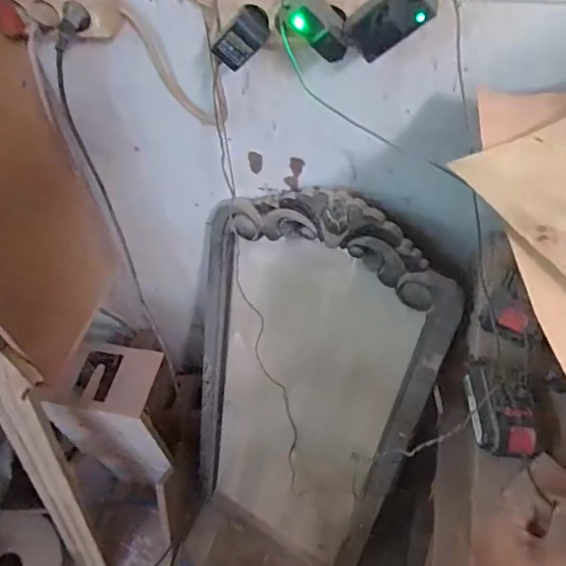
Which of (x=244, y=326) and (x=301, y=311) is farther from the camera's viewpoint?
(x=301, y=311)

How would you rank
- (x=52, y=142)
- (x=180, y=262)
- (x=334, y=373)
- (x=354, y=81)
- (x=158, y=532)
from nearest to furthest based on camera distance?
(x=354, y=81)
(x=52, y=142)
(x=180, y=262)
(x=158, y=532)
(x=334, y=373)

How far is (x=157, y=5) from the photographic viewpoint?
611 millimetres

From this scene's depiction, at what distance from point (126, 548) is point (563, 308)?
1319 millimetres

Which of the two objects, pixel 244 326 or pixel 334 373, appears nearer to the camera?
pixel 244 326

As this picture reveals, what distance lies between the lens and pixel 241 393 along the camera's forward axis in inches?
48.89

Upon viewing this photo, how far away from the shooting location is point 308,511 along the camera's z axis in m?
1.332

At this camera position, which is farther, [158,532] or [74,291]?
[158,532]

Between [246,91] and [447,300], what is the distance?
1.345 ft

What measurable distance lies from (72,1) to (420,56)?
1.396 feet

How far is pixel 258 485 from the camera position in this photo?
1.310 meters

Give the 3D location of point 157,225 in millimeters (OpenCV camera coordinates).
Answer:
(-255, -117, 1018)

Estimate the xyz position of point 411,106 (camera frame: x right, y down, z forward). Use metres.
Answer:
(0.164, -0.225, 0.647)

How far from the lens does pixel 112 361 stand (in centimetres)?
112.8

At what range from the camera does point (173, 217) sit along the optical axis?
1.011 m

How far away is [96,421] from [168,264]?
1.255 ft

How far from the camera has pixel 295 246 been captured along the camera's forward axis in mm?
1238

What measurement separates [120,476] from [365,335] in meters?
0.788

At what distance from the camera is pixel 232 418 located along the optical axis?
49.49 inches

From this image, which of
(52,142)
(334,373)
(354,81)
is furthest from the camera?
(334,373)

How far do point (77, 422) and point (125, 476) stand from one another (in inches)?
14.51

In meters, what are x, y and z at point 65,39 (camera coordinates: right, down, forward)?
(-0.275, -0.309, 0.622)

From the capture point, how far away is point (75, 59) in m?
0.651
